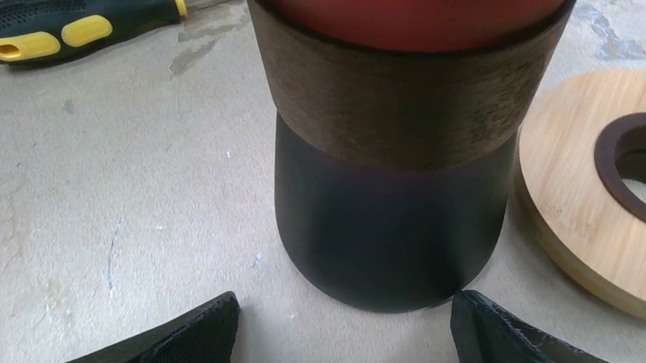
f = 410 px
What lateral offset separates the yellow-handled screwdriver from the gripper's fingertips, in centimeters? 16.1 centimetres to the left
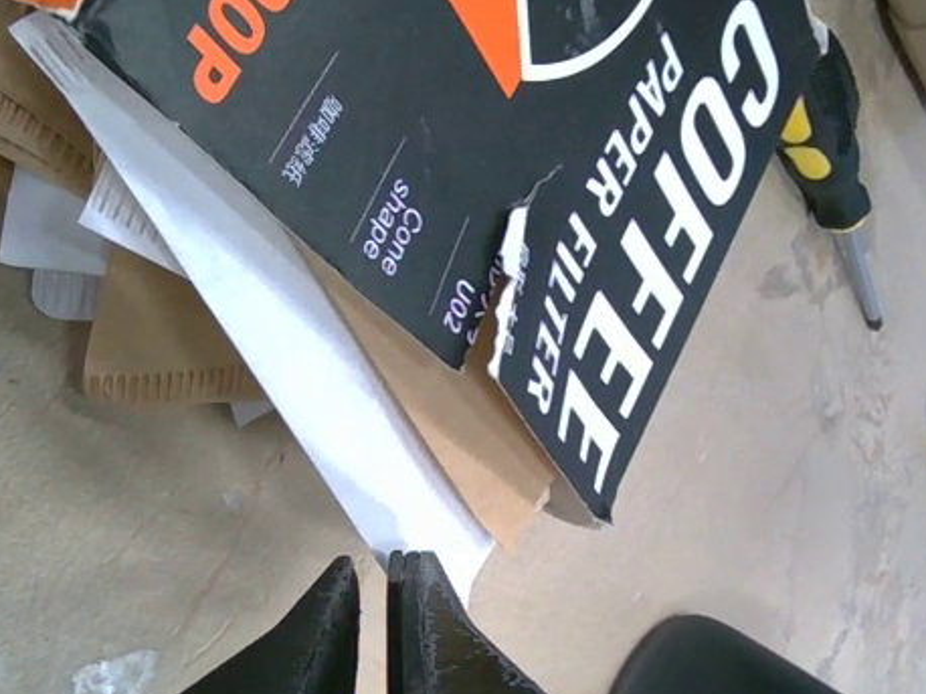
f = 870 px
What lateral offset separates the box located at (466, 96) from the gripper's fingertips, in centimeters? 1.3 centimetres to the right
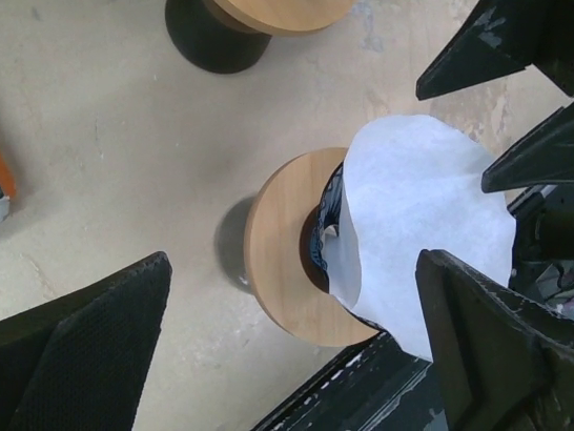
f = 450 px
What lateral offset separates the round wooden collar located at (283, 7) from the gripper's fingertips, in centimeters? 1.6 centimetres to the left
